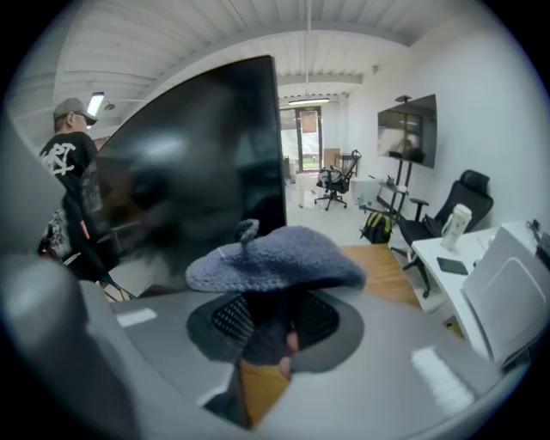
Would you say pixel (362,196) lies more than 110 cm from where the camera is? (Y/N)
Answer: Y
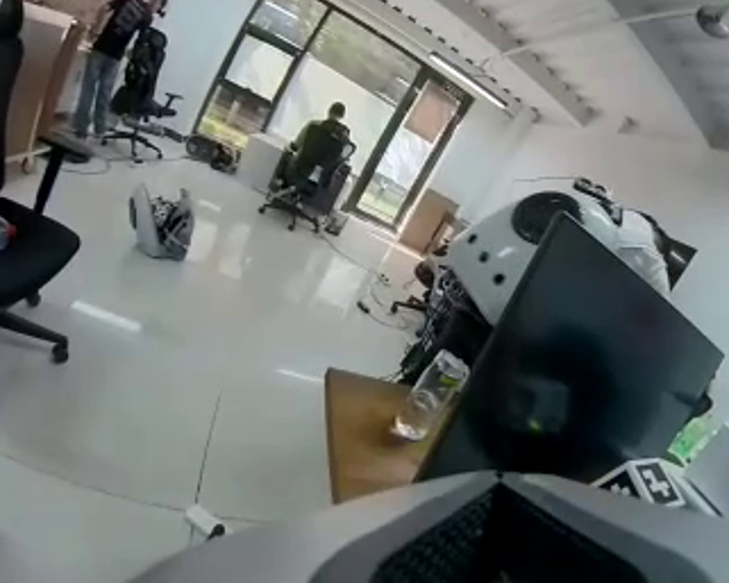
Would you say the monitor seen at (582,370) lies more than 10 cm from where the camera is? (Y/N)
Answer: Y
